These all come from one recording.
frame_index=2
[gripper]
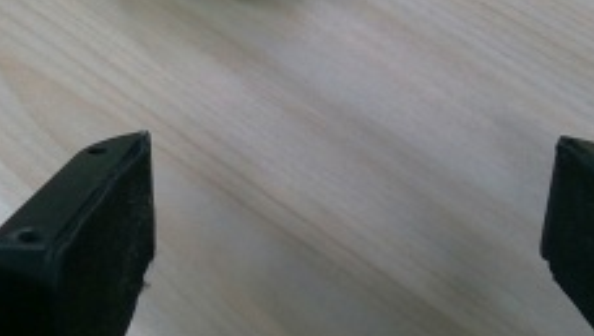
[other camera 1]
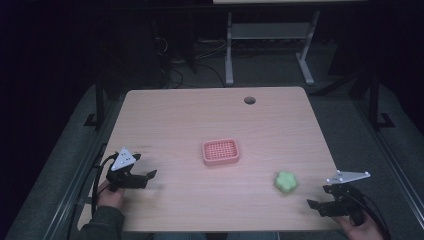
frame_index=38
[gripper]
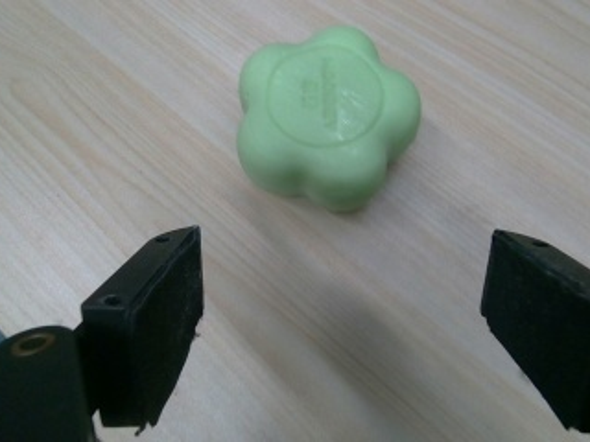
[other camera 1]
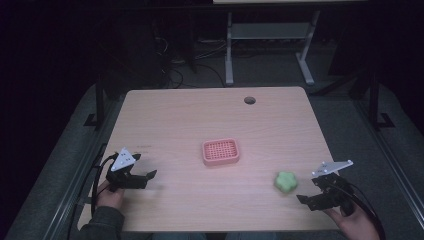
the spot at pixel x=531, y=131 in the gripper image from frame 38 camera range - 7 inches.
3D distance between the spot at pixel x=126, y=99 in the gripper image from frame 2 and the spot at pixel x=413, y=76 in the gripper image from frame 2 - 3 inches.
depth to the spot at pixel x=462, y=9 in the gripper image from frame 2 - 6 inches.
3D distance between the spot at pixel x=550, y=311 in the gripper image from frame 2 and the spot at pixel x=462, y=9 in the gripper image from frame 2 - 3 inches.
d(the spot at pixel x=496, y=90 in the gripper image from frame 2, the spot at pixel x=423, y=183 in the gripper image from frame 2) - 1 inch.
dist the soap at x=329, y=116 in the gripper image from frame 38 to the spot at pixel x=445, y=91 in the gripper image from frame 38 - 3 inches.
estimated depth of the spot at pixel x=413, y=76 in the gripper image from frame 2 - 5 inches.
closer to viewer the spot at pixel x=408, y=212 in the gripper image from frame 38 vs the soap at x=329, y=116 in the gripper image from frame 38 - The soap at x=329, y=116 in the gripper image from frame 38.
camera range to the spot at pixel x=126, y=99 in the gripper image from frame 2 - 6 inches.
